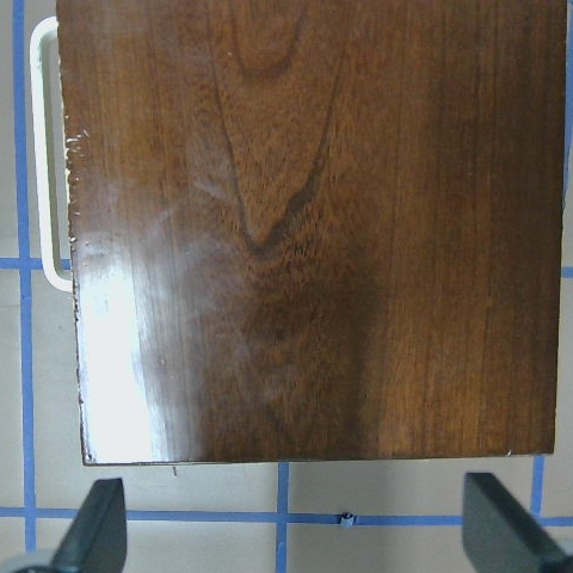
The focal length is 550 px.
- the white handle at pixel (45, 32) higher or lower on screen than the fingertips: higher
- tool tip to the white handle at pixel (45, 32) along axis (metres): 0.198
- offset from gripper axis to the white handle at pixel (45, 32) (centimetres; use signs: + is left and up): 13.6, 19.2
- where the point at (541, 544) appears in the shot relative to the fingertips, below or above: below
